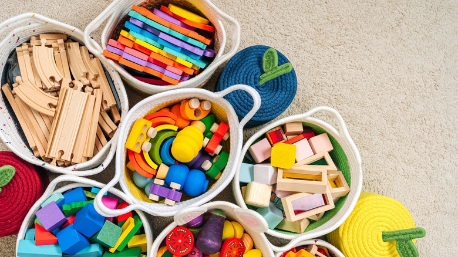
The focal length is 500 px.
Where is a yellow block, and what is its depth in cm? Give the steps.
Position in the image: (124, 233)
Endpoints: (111, 252), (132, 218)
Size in pixels = √((132 - 111)² + (252 - 218)²) = 40 px
Actual size ≈ 6.9 cm
Depth = focal length · actual size / size in pixels = 500 · 6.9 / 40 = 86.2 cm
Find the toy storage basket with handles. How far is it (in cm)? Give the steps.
Position in the image: (156, 105)
Endpoints: (98, 211), (253, 89)
Size in pixels = √((253 - 98)² + (211 - 89)²) = 197 px
Actual size ≈ 35.0 cm
Depth = focal length · actual size / size in pixels = 500 · 35.0 / 197 = 88.8 cm
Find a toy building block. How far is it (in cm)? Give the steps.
Position in the image: (306, 205)
Endpoints: (284, 209), (332, 200)
Size in pixels = √((332 - 284)² + (209 - 200)²) = 49 px
Actual size ≈ 8.7 cm
Depth = focal length · actual size / size in pixels = 500 · 8.7 / 49 = 88.8 cm
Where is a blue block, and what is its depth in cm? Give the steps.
Position in the image: (71, 240)
Endpoints: (57, 233), (84, 247)
Size in pixels = √((84 - 57)² + (247 - 233)²) = 30 px
Actual size ≈ 5.2 cm
Depth = focal length · actual size / size in pixels = 500 · 5.2 / 30 = 86.7 cm
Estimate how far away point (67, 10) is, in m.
1.02
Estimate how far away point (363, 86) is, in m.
1.07
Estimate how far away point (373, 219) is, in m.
0.91
